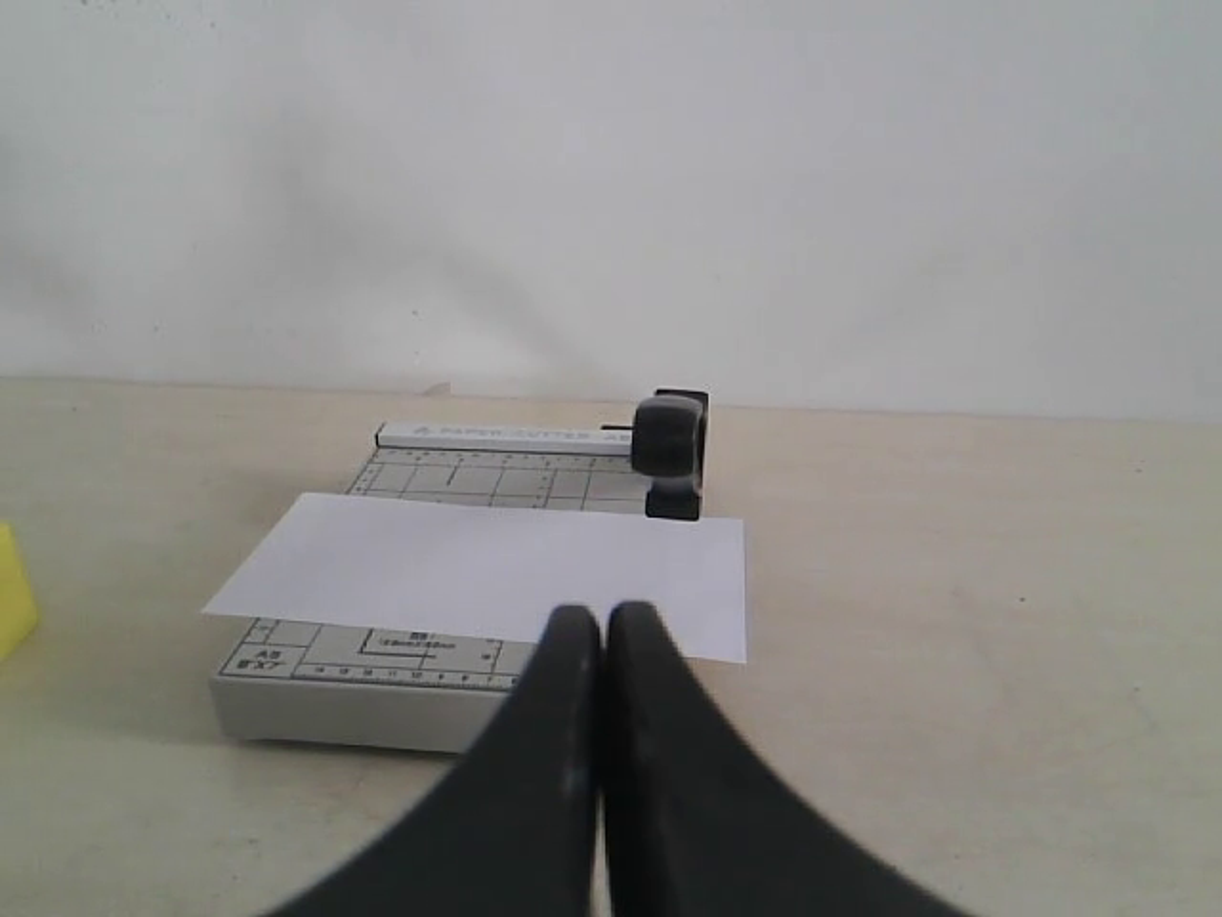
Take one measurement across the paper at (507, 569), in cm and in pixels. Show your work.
Real size ≈ 24.0 cm
Endpoints: (258, 547), (743, 591)
Size in pixels = √((743 - 258)² + (591 - 547)²) = 487 px
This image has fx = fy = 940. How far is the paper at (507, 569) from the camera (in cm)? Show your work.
Depth = focal length × real size / size in pixels = 940 × 24.0 / 487 = 46.3 cm
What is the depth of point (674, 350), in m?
0.68
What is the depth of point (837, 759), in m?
0.39
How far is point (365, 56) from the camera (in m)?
0.61
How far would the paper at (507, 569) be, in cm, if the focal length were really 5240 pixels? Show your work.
Depth = focal length × real size / size in pixels = 5240 × 24.0 / 487 = 258.2 cm
